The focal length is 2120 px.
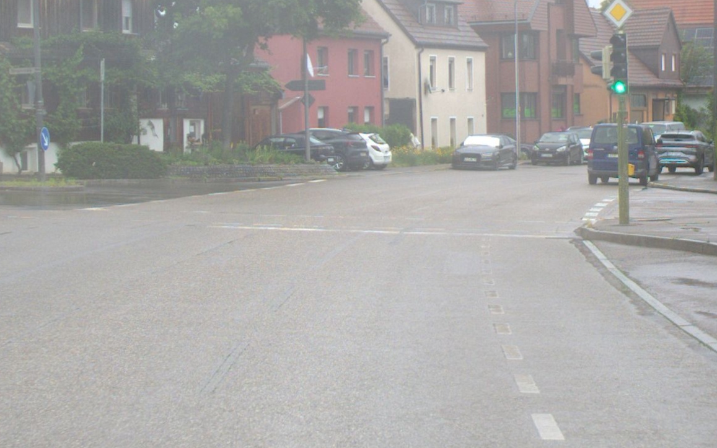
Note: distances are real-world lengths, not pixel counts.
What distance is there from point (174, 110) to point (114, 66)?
14.6ft

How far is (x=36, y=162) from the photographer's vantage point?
64681 millimetres

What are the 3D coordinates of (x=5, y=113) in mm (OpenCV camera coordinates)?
(-10600, -3289, 63511)

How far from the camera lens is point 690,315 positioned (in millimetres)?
19557

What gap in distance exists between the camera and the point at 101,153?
2440 inches

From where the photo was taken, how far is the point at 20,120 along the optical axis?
63522 millimetres

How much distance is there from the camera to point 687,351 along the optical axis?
16.4m

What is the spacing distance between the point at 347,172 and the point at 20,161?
37.3 ft

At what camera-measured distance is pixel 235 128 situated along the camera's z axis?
77.1 metres

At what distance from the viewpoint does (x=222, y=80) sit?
244 ft

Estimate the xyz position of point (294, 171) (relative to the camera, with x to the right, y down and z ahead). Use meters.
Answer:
(-2.02, -1.62, 66.18)

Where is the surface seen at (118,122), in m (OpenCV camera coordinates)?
(-7.79, -3.25, 68.60)

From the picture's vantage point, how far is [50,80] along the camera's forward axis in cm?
6459

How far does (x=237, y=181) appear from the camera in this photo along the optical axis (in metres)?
63.6
